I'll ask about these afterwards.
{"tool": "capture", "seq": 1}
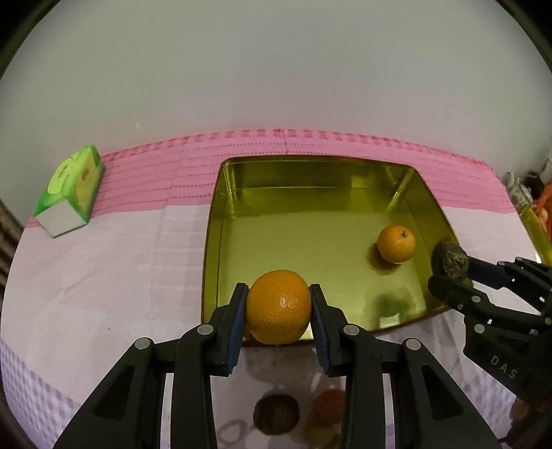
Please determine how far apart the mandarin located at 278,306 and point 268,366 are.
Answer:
Roughly 8.6 cm.
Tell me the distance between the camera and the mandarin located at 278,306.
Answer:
Roughly 9.3 cm.
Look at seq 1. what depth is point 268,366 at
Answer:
Roughly 14.2 cm.
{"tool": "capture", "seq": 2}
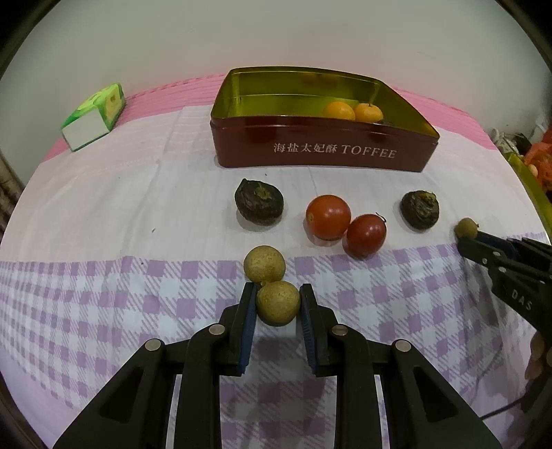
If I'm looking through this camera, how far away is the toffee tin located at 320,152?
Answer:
Roughly 17.5 cm.
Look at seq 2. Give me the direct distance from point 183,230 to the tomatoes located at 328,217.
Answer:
Roughly 10.4 cm.
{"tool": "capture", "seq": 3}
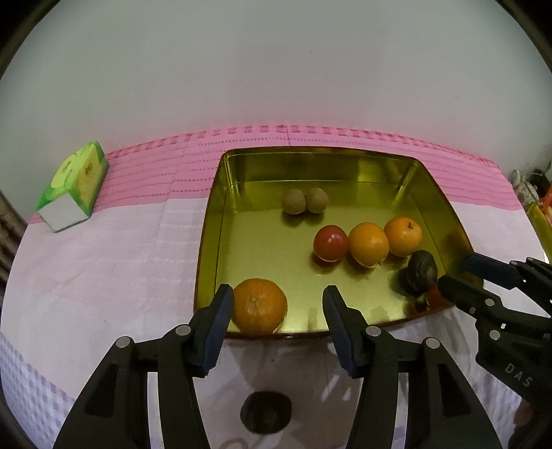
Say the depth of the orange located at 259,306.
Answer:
Roughly 13.0 cm.
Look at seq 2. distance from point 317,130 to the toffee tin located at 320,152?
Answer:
Roughly 2.3 cm.
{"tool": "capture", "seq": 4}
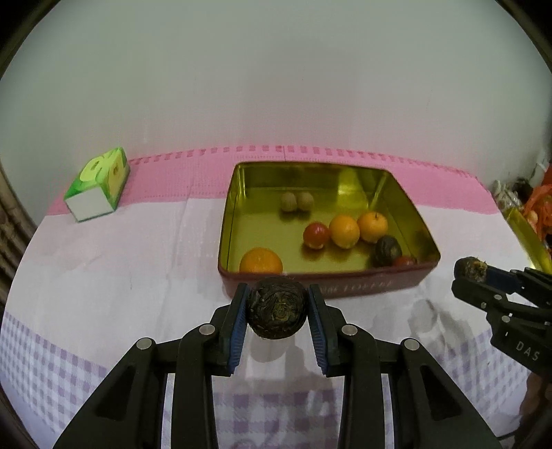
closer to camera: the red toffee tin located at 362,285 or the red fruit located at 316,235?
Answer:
The red toffee tin.
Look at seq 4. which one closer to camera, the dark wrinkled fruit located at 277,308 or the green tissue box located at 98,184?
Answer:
The dark wrinkled fruit.
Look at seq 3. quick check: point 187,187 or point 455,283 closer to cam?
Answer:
Point 455,283.
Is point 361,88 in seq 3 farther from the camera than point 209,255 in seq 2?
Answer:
Yes.
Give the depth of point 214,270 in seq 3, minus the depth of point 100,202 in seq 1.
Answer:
-7.2 cm.
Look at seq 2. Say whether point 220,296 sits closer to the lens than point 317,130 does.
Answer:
Yes.
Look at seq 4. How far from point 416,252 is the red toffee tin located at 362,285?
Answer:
Roughly 10.5 cm.
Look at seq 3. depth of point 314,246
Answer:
Roughly 17.2 cm.
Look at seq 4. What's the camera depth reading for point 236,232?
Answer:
Roughly 25.7 cm.
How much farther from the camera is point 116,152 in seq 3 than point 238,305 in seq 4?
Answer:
20.3 cm.
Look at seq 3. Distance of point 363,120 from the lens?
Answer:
Roughly 30.3 cm.
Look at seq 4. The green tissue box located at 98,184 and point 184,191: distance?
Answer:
Roughly 14.8 cm.
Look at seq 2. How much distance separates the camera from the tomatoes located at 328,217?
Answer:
Roughly 13.0 cm.
